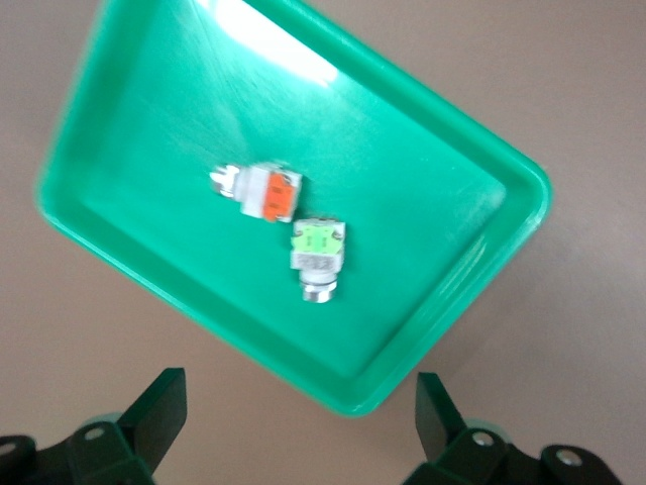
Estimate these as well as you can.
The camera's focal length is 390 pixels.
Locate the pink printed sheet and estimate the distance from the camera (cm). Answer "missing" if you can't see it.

missing

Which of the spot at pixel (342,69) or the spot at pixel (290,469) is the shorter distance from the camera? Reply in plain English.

The spot at pixel (342,69) is closest.

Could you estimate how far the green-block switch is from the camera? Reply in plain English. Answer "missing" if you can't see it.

29.3 centimetres or so.

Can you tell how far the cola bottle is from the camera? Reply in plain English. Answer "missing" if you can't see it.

missing

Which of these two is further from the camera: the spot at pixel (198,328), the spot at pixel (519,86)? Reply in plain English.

The spot at pixel (198,328), I'd say.

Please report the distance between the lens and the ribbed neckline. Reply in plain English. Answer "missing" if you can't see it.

missing

